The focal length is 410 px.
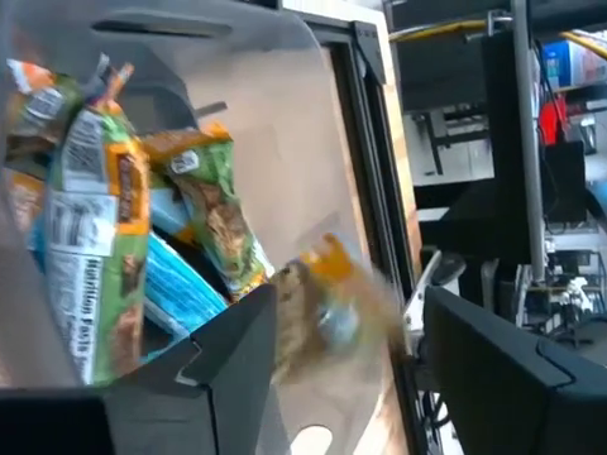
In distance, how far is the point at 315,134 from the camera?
33.7 cm

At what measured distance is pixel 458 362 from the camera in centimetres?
8.3

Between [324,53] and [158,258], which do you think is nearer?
[158,258]

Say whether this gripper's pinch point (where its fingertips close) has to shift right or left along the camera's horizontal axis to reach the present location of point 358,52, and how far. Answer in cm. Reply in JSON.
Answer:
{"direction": "right", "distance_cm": 3.9}

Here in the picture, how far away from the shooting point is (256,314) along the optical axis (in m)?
0.086

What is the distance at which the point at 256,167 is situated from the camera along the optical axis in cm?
27.0

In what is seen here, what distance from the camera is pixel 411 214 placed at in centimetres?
53.5

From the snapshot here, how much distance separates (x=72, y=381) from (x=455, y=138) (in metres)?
3.608

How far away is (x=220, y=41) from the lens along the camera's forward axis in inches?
6.64

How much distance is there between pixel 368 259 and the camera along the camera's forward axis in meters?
0.413

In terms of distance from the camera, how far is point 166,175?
0.570 feet

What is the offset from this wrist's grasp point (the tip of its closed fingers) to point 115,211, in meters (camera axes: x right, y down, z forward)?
(-0.070, -0.025, 0.017)

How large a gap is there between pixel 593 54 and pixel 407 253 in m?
0.740

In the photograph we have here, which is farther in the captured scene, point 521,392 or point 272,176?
point 272,176

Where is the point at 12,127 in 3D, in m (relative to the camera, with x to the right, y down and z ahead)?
(-0.088, -0.030, 0.124)

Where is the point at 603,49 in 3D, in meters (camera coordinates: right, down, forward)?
(0.615, -0.364, 0.819)

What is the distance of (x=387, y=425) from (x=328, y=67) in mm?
369

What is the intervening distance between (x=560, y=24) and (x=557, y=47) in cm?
32.0

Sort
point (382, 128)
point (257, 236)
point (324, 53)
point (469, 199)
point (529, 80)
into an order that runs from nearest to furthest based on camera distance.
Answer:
1. point (257, 236)
2. point (324, 53)
3. point (382, 128)
4. point (529, 80)
5. point (469, 199)

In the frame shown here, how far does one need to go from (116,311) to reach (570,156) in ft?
3.169

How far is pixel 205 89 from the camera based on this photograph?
22.5 centimetres

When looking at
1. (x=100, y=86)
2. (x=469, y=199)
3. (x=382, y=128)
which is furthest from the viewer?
(x=469, y=199)

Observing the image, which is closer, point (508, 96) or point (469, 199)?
point (508, 96)

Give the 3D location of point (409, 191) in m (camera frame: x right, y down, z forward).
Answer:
(0.140, -0.048, 0.543)

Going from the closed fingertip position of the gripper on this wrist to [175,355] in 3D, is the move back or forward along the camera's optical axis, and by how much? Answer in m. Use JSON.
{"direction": "back", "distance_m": 0.041}

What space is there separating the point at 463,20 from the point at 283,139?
24.60 inches

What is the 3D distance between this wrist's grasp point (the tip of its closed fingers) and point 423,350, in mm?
387
